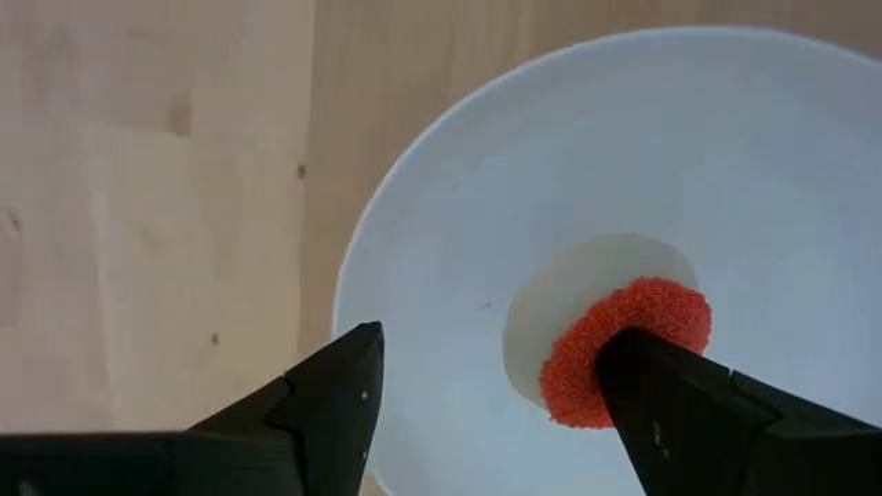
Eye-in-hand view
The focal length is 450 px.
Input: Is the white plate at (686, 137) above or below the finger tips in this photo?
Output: Above.
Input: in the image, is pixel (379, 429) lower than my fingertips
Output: Yes.
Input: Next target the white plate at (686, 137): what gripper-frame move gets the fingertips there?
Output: 6.4 centimeters right, 4.2 centimeters up, 4.4 centimeters forward.
